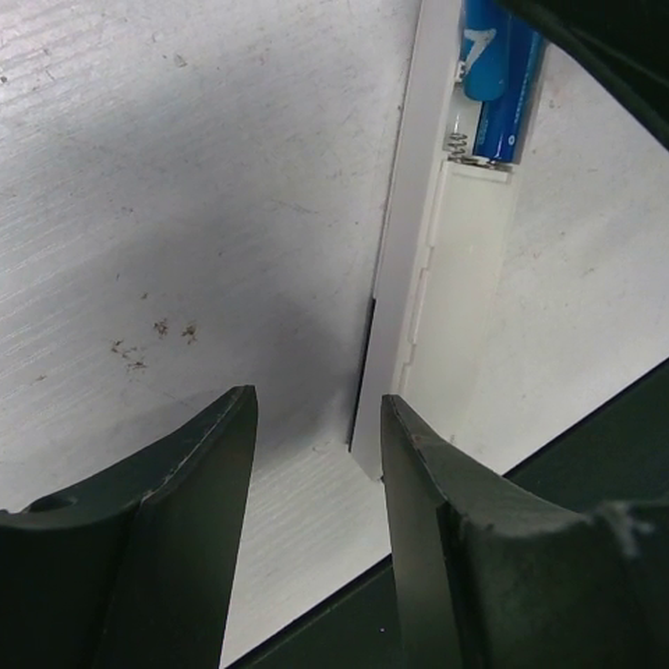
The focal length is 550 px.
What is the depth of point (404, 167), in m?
0.15
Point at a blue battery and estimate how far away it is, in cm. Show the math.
Pixel: (491, 84)
Edges: (461, 49), (507, 51)
Apparent size = √((507 − 461)² + (51 − 49)²) = 46 px
Physical size ≈ 1.1 cm
Depth = focal length × physical size ÷ apparent size = 550 × 1.1 ÷ 46 = 13.2 cm
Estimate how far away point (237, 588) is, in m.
0.18
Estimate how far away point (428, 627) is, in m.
0.07
